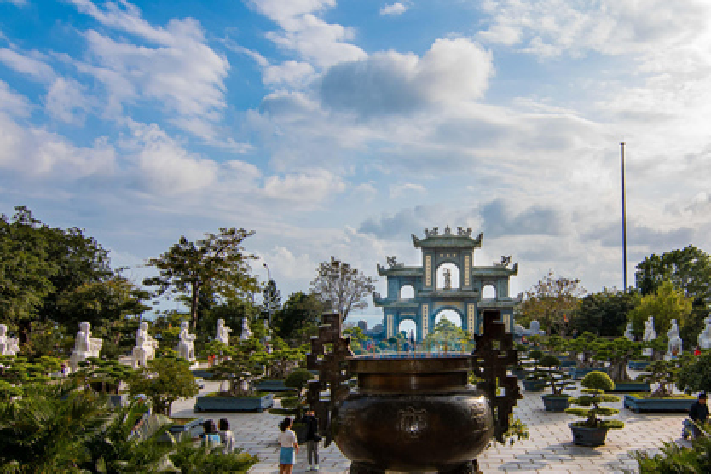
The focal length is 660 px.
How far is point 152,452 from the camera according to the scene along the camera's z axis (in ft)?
15.7

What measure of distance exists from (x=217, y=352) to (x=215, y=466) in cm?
1764

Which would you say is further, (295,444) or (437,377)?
(295,444)

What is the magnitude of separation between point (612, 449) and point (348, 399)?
8657 mm

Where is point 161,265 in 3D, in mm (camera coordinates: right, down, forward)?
(-8502, 1327, 30710)

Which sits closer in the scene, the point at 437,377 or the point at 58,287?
the point at 437,377

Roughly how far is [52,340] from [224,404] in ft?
33.2

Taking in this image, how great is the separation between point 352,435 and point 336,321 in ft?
2.41

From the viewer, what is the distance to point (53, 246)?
35.1 m

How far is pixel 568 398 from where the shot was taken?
15.2 metres

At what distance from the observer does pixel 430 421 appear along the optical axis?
3.21 metres

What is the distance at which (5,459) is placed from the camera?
448cm

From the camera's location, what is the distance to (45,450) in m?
4.50

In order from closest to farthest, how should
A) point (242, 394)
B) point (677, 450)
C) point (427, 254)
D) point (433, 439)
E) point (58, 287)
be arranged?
point (433, 439), point (677, 450), point (242, 394), point (58, 287), point (427, 254)

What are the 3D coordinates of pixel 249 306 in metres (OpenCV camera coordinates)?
(-5.17, 3.55, 34.05)

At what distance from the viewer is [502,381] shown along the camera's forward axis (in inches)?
149

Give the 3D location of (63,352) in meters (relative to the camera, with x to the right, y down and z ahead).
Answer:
(-9.89, 4.03, 23.94)

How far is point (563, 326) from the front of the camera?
35023 mm

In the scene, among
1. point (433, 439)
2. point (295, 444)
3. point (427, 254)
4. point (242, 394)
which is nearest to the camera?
point (433, 439)

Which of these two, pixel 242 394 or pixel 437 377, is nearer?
pixel 437 377

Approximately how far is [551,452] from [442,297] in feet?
109

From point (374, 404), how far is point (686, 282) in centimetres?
3854

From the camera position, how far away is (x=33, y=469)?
4.49 metres
